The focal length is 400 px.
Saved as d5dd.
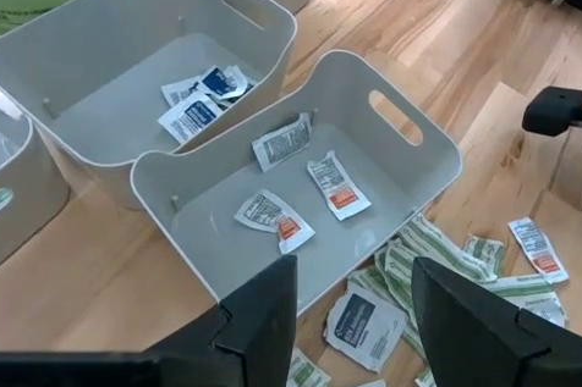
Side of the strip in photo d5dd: right.
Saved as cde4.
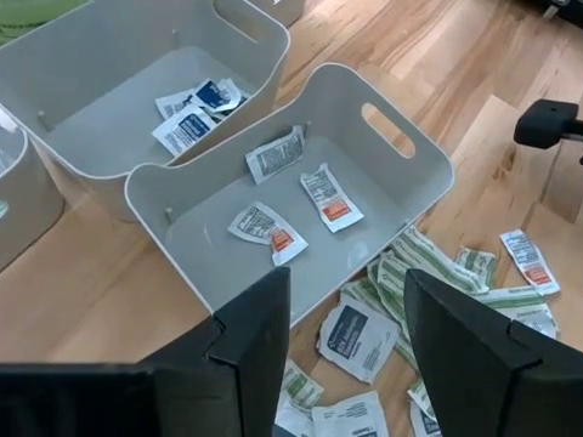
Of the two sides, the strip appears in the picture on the right.
